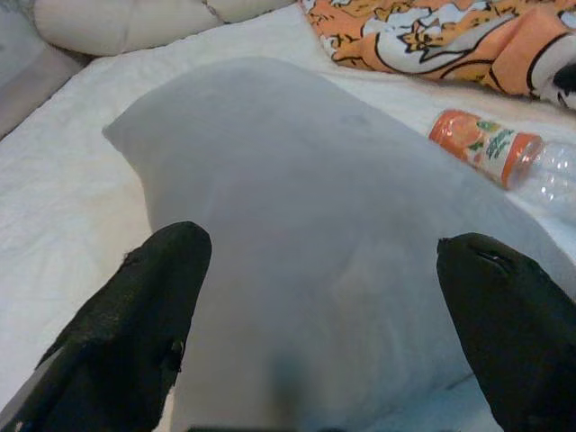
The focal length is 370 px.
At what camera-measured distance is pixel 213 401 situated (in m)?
0.164

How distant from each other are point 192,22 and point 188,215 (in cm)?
100.8

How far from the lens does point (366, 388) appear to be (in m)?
0.166

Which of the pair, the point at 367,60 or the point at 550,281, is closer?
the point at 550,281

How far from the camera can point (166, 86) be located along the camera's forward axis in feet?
1.221

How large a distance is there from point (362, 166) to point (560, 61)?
0.351 meters

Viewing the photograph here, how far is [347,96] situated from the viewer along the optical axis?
29.2 cm

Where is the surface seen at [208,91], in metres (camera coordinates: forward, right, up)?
(0.318, -0.074, 0.111)

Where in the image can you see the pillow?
(315, 207)

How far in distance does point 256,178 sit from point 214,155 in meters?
0.047

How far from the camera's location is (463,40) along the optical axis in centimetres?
49.7

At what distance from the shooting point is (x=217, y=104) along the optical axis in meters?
0.294

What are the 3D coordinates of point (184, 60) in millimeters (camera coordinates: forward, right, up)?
(883, -262, 385)

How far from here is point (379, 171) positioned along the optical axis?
21.0 cm

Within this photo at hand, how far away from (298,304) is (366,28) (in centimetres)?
72.6

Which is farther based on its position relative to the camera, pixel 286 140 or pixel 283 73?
pixel 283 73

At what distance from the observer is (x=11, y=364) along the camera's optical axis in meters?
0.342

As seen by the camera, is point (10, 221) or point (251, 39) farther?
point (251, 39)
